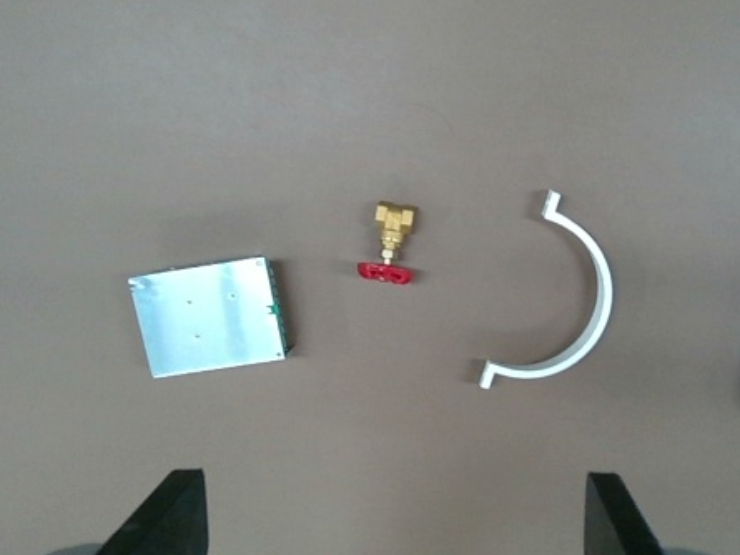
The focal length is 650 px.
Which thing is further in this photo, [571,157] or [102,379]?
[102,379]

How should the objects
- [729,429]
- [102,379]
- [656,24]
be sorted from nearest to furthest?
[656,24]
[729,429]
[102,379]

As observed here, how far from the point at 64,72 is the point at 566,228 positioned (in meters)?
0.49

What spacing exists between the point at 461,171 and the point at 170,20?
0.30 metres

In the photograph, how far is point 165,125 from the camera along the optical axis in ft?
2.05

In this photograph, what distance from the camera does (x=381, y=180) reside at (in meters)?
0.61

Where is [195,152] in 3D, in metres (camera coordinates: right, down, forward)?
(-0.164, -0.119, 0.626)

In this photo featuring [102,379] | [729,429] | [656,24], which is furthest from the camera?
[102,379]

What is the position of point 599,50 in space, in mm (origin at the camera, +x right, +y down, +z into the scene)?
(210, -208, 566)

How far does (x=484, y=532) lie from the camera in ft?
2.19

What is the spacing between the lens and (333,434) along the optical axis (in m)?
0.66

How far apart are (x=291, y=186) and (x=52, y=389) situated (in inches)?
12.77

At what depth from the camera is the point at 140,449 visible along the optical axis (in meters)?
0.69

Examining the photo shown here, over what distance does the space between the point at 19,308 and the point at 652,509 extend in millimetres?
672

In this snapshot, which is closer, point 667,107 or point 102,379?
point 667,107

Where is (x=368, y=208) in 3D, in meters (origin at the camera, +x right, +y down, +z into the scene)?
(0.000, -0.066, 0.617)

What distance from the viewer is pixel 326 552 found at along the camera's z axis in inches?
27.14

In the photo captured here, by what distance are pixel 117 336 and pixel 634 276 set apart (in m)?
0.51

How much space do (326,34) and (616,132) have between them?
0.28m

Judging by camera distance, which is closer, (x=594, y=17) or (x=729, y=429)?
(x=594, y=17)

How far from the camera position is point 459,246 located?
0.61 meters

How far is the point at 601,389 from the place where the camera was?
623mm

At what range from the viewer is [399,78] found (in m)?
0.59
